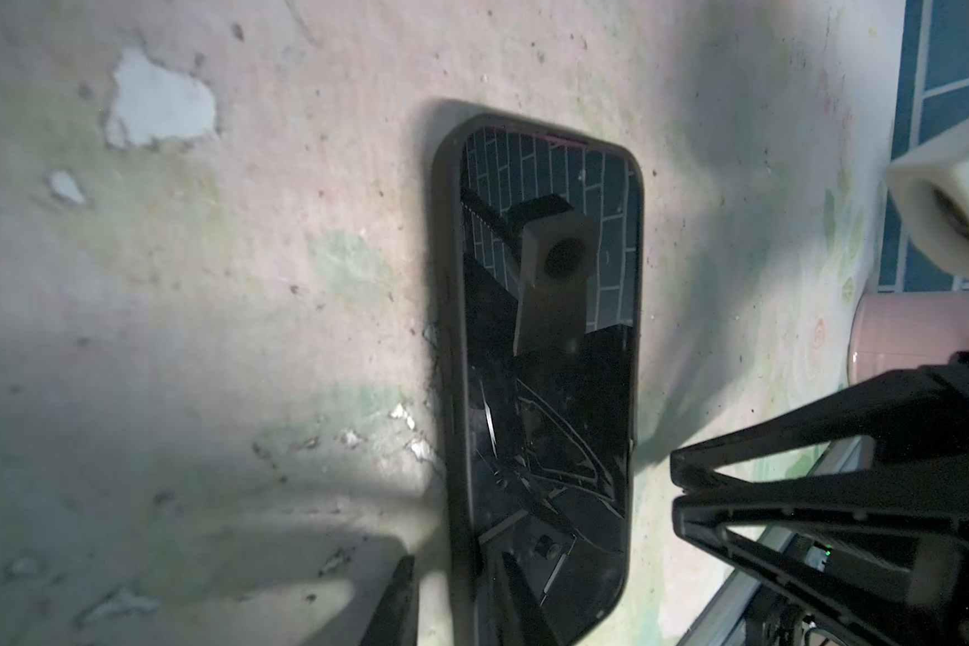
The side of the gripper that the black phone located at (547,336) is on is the right.
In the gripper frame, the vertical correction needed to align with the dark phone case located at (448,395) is 37 millimetres up.
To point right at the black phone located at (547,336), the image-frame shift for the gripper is up.
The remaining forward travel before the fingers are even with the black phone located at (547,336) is 29 millimetres.
